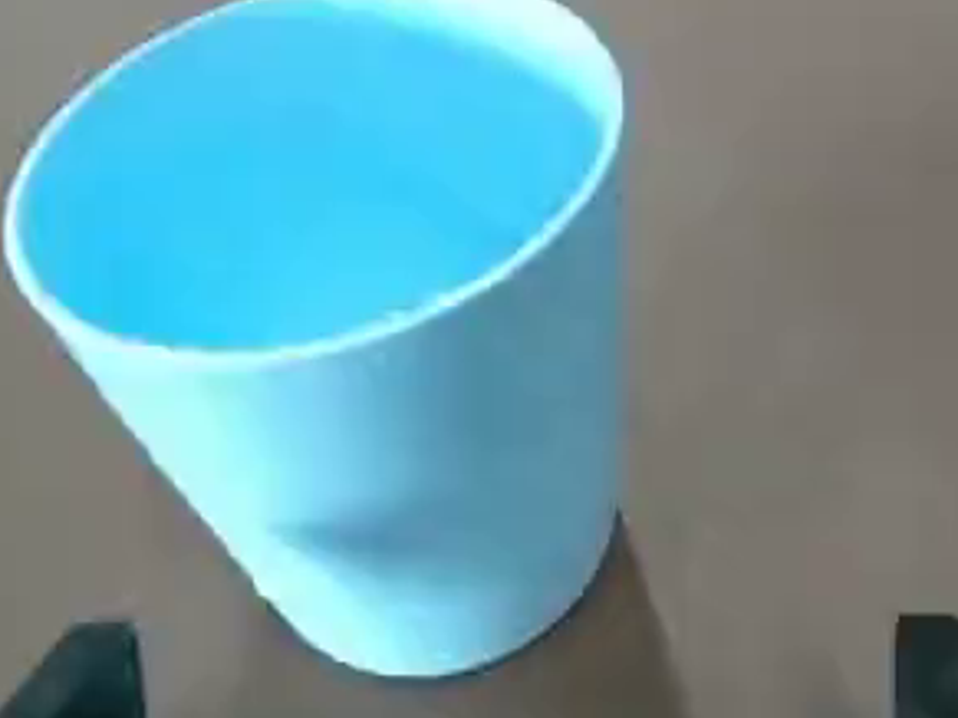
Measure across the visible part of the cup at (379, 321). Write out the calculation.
Actual size ≈ 6.8 cm
Edges: (43, 319), (619, 324)
Size in the image = sqrt((619 - 43)^2 + (324 - 319)^2) = 576 px
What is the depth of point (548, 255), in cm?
14.0
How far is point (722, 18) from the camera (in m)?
0.32
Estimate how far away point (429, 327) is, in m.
0.13
